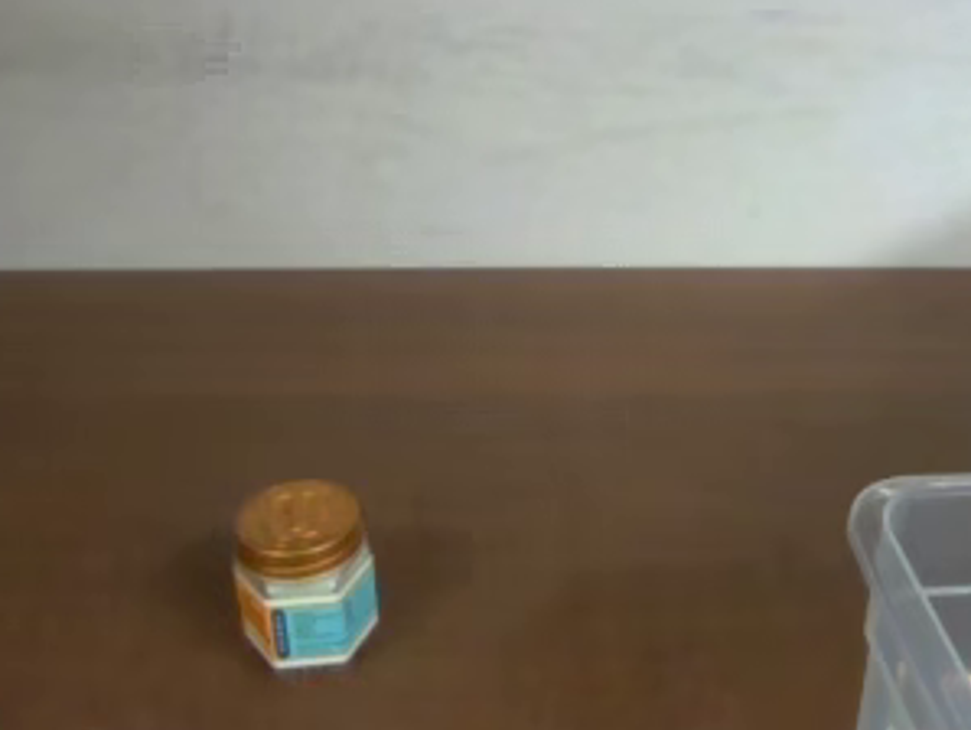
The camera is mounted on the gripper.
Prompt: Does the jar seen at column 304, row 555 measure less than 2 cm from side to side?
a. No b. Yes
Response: a

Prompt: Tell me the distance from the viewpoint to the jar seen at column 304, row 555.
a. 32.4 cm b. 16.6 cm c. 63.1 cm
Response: a

